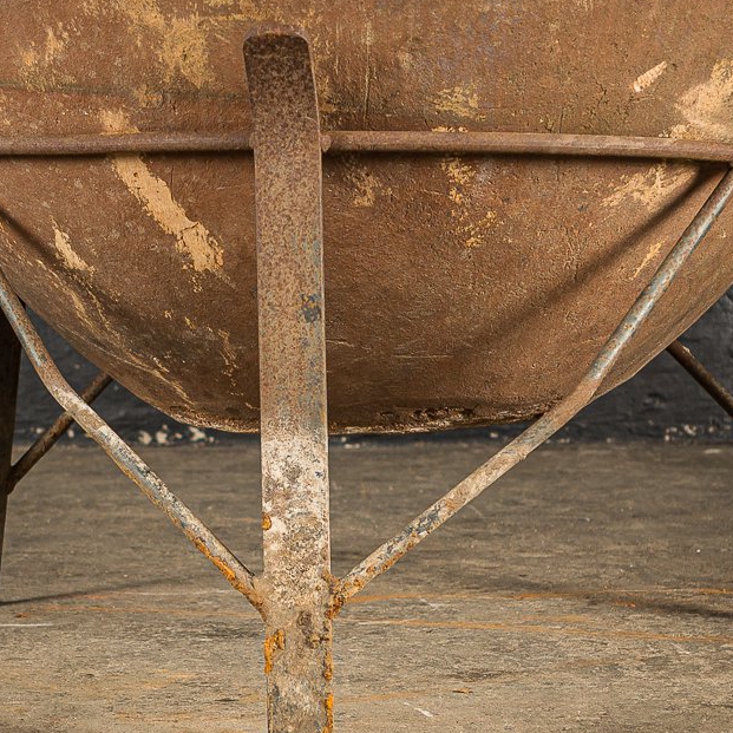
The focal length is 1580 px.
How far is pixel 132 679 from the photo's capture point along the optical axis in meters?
2.06

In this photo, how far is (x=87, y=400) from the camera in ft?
7.83

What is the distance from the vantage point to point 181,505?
5.44 ft

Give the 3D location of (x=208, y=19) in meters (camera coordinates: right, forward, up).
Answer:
(-0.16, 1.57, 0.34)

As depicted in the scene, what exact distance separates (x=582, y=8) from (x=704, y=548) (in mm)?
1654

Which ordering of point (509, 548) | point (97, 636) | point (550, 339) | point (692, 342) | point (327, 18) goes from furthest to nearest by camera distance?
point (692, 342) → point (509, 548) → point (97, 636) → point (550, 339) → point (327, 18)

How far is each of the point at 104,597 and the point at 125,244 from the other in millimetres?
972

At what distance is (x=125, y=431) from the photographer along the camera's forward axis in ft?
15.1

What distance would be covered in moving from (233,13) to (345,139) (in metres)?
0.16

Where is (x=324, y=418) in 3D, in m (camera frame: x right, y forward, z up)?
(-0.04, 1.59, -0.05)

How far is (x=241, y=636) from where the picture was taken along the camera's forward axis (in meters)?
2.29

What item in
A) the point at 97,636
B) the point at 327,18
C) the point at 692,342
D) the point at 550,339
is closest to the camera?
the point at 327,18

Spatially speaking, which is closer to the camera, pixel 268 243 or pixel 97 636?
pixel 268 243

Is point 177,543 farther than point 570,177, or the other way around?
point 177,543

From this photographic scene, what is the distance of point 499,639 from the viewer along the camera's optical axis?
7.45ft

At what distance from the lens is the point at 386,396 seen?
185cm

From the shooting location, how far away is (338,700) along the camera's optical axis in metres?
1.96

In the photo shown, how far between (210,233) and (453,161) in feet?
0.90

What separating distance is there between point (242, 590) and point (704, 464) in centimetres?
270

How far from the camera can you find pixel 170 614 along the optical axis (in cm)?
244

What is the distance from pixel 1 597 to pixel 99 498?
101 cm

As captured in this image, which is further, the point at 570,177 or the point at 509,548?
the point at 509,548

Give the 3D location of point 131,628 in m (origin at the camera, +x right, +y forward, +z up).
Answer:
(-0.35, 2.34, -0.39)
